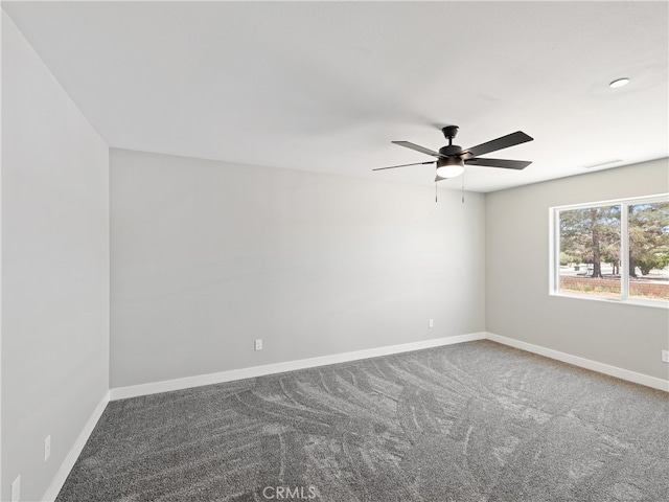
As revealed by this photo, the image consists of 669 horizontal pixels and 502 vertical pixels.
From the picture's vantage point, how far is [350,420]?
2.77 meters

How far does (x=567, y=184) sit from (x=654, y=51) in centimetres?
309

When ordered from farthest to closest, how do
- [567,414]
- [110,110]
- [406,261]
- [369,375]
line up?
[406,261], [369,375], [567,414], [110,110]

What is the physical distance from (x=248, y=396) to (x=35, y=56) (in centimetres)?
302

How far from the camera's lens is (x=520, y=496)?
1943 mm

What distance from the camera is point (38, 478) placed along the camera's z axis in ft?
5.68

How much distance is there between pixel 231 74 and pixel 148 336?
107 inches

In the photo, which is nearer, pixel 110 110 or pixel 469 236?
pixel 110 110

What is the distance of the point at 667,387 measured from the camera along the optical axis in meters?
3.44

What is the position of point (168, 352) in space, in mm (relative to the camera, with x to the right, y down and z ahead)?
(-1763, 1084, 3412)

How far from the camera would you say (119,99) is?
2.26m

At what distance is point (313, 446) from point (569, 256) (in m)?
4.33

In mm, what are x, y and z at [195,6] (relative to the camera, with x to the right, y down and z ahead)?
(-602, -1061, 1395)

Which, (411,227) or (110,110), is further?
(411,227)

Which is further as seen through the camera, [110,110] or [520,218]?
[520,218]

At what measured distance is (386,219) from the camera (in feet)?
15.4

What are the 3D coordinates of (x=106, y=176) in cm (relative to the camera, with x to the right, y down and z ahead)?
(-222, -73, 312)

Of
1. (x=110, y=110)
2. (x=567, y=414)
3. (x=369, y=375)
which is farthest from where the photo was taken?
(x=369, y=375)

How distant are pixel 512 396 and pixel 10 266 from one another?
4.03m

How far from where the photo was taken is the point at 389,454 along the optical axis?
2.32 m

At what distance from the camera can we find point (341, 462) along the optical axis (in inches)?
87.6

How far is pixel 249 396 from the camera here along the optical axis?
10.6ft

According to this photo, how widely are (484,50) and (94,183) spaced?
10.0ft
